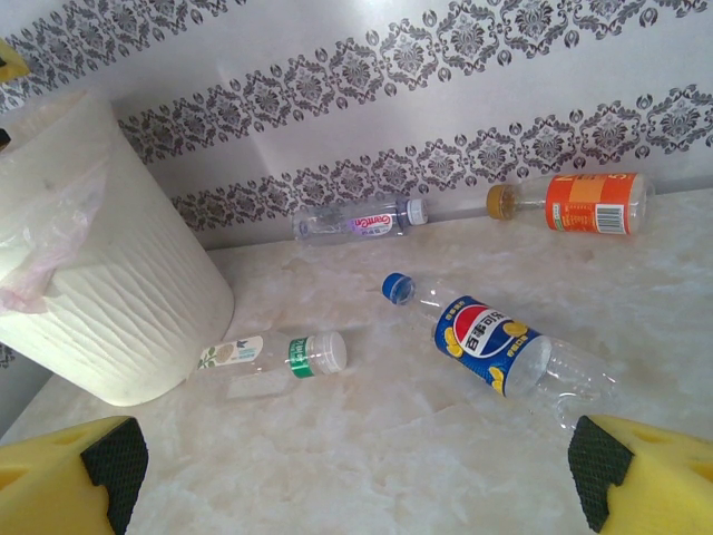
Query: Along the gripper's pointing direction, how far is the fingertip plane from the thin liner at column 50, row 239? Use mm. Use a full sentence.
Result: For the fingertips to be even with the thin liner at column 50, row 239, the arm must advance 279 millimeters.
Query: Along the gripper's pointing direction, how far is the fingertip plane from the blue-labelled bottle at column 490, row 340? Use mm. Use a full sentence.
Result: For the fingertips to be even with the blue-labelled bottle at column 490, row 340, the arm must advance 216 millimeters.
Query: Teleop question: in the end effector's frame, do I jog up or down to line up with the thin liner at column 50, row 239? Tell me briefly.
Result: The gripper should go down.
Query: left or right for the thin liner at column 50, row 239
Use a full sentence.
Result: The thin liner at column 50, row 239 is positioned to the gripper's left.
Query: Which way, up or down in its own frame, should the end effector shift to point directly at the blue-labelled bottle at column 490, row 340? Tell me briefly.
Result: The gripper should go down.
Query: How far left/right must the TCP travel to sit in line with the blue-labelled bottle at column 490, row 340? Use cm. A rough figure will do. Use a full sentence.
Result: The left/right gap between the gripper fingers and the blue-labelled bottle at column 490, row 340 measures 11 centimeters to the right.
